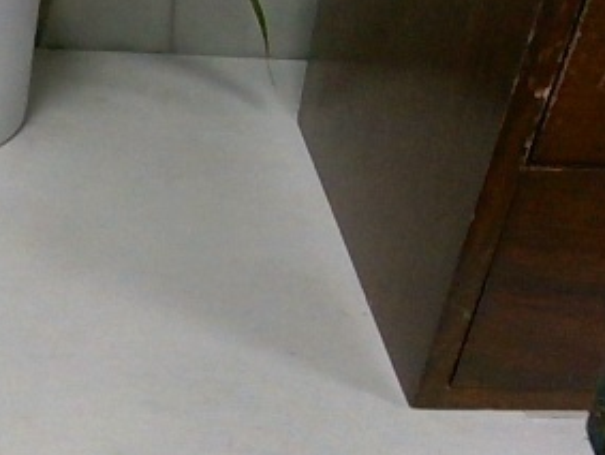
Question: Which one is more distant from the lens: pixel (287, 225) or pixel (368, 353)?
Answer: Pixel (287, 225)

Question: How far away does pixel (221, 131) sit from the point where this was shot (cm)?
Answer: Roughly 54.1 cm

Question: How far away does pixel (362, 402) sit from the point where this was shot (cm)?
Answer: Roughly 35.6 cm

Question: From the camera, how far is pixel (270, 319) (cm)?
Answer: Roughly 39.3 cm

